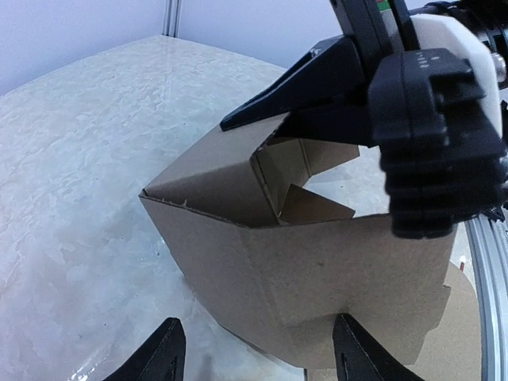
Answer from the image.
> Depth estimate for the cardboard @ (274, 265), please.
9.2 cm from the camera.
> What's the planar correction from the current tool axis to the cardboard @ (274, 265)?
It's 0.5 cm right and 2.4 cm up.
